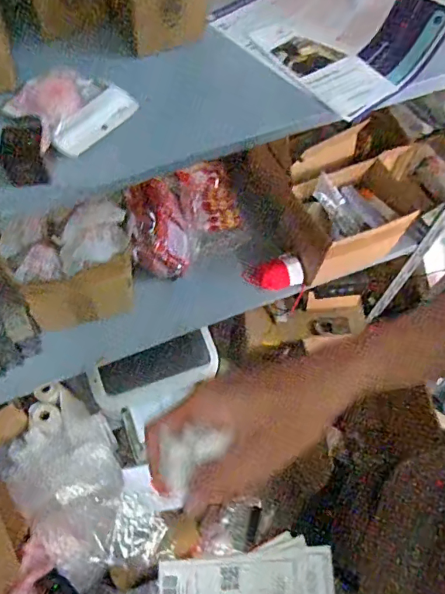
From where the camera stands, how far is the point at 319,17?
740mm

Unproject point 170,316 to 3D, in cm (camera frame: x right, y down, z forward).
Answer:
(-13.9, 5.1, 121.0)

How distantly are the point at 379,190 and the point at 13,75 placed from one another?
2.569 feet

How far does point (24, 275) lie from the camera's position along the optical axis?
0.833 m

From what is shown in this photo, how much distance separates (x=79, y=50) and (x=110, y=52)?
4.3 centimetres

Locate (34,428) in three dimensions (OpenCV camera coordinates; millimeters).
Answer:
(-544, 379, 1295)

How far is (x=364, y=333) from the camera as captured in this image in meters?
1.345

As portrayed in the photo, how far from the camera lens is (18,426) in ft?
4.186

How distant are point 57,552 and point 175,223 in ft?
3.126

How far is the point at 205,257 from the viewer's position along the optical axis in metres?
1.093

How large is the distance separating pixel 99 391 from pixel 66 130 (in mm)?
852

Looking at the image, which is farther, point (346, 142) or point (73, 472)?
point (73, 472)

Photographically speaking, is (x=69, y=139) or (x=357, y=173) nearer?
(x=69, y=139)

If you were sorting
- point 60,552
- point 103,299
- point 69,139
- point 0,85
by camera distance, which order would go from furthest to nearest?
point 60,552 > point 103,299 > point 0,85 > point 69,139

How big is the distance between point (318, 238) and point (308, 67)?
16.82 inches

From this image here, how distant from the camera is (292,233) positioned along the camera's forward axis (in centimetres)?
103.4

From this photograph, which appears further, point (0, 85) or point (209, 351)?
point (209, 351)

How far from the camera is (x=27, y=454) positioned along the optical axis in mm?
1267

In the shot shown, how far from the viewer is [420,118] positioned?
3.142 feet

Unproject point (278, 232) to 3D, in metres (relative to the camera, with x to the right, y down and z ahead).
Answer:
(0.118, -0.139, 1.038)

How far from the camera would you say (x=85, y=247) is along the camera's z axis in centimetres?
85.1

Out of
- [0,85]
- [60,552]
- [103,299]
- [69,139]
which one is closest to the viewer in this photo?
[69,139]

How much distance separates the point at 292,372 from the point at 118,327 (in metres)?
0.517
